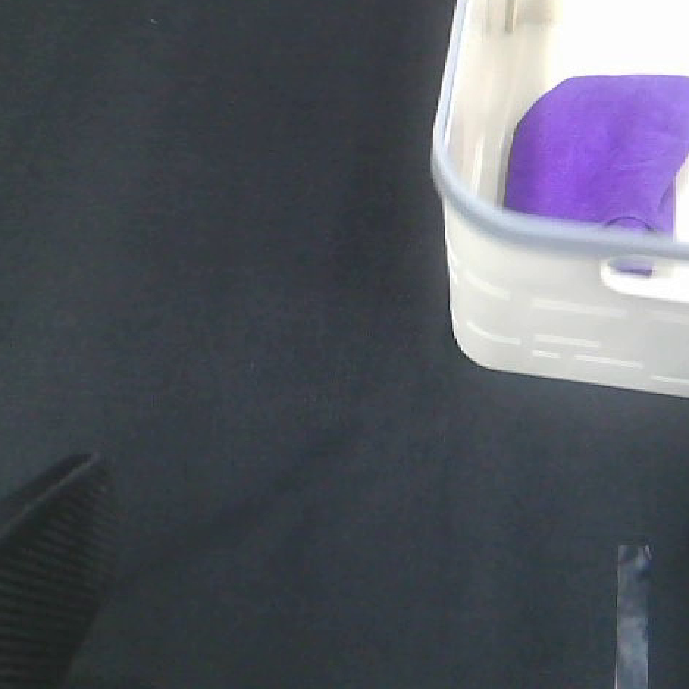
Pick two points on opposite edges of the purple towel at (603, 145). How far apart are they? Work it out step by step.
Physical span ≈ 11.8 cm
Edge pixels: (514, 134), (684, 155)
Span in pixels = √((684 - 514)² + (155 - 134)²) = 171 px
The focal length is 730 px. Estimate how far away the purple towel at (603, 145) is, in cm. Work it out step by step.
Distance = focal length × physical span / span in pixels = 730 × 11.8 / 171 = 50.4 cm
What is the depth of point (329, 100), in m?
0.571
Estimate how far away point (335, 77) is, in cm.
58.1
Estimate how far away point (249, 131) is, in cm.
55.9
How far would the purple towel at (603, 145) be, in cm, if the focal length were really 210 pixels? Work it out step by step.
Distance = focal length × physical span / span in pixels = 210 × 11.8 / 171 = 14.5 cm
